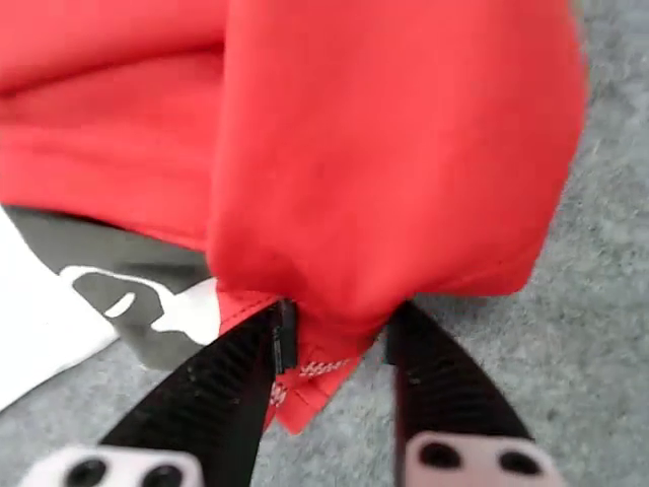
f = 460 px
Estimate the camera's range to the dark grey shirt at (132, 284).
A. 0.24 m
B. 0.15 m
B. 0.15 m
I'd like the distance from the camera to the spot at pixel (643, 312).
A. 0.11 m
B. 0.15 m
B. 0.15 m
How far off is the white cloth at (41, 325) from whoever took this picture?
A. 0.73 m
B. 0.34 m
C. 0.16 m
C. 0.16 m
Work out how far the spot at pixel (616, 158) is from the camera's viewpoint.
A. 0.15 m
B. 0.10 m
A. 0.15 m
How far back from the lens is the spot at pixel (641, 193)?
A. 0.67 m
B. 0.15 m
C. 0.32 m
B. 0.15 m
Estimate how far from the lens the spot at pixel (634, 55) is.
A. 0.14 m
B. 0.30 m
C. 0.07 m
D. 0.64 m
A. 0.14 m
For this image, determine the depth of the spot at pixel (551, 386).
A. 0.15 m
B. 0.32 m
A. 0.15 m
